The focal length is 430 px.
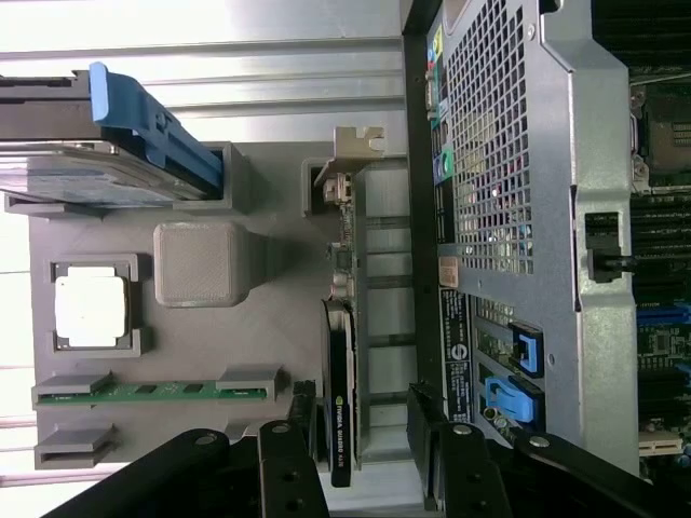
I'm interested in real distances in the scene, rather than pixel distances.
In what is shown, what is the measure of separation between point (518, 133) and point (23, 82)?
160 mm

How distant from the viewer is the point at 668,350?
274mm

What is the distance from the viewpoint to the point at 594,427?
0.119 m

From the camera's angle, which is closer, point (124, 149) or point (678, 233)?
point (124, 149)

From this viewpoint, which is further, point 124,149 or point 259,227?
point 259,227

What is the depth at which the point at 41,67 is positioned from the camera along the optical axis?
0.278 m

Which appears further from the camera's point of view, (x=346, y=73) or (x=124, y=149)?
(x=346, y=73)

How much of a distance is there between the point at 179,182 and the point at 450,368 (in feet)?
0.634

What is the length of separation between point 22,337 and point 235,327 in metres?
0.144

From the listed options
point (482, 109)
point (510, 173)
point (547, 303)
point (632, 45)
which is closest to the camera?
point (547, 303)

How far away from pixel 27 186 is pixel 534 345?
219mm

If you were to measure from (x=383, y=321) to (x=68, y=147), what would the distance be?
209mm

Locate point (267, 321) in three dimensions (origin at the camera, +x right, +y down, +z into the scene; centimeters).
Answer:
(-5.1, 3.8, 28.2)

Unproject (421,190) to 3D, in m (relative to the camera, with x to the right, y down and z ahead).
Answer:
(0.049, -0.046, 0.269)

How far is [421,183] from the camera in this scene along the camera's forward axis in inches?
10.57

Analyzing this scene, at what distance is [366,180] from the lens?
28.5 cm

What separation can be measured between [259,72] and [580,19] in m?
0.205

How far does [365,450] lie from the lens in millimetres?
291

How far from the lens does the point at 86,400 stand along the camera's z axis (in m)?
0.251

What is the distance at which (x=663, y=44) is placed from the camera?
266mm

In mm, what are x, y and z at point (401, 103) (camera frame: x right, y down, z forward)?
(38, -108, 284)

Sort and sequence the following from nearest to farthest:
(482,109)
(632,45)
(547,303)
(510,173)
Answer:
(547,303), (510,173), (482,109), (632,45)

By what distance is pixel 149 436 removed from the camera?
10.96 inches
